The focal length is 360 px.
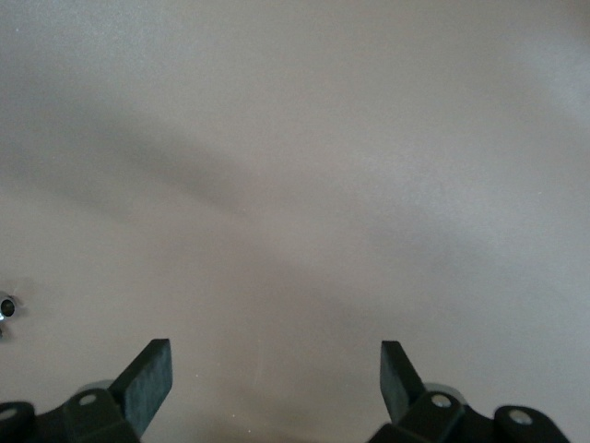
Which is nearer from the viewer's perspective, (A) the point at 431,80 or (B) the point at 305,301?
(A) the point at 431,80

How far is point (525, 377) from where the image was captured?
37.4 centimetres

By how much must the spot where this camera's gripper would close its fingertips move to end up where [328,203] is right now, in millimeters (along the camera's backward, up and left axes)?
(-134, 80, -36)

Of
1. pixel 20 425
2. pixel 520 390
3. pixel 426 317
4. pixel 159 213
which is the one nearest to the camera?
pixel 20 425

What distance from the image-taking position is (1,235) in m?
0.281

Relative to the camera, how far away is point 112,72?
0.836 feet

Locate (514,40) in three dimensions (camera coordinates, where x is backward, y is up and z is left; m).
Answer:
(-0.274, 0.143, -0.168)

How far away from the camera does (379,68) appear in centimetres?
27.1

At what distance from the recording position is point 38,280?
0.294 m

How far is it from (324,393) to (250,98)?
0.285m

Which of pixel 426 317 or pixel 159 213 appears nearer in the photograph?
pixel 159 213

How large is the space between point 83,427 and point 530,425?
117mm

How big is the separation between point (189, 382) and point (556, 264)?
36.6 cm

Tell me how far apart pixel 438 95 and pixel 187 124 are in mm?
196

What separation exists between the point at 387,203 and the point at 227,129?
0.144 metres

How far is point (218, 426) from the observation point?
35.6cm

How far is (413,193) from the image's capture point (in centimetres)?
30.2

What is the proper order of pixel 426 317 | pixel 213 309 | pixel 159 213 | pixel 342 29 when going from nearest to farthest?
pixel 342 29 → pixel 159 213 → pixel 213 309 → pixel 426 317

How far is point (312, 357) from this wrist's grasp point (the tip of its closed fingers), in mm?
190

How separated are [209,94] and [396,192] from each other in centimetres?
16.8

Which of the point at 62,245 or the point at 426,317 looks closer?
the point at 62,245

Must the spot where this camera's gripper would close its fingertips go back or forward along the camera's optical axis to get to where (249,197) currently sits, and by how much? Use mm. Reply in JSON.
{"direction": "forward", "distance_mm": 126}

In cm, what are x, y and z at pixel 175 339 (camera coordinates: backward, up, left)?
(-32.2, -10.3, 11.1)

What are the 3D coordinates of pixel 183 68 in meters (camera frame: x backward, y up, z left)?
(-0.258, 0.114, 0.083)

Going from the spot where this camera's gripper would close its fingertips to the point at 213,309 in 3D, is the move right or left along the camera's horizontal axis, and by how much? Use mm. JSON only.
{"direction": "left", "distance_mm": 65}

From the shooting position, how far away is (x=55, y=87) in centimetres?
25.4

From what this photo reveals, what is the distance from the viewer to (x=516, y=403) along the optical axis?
1.259ft
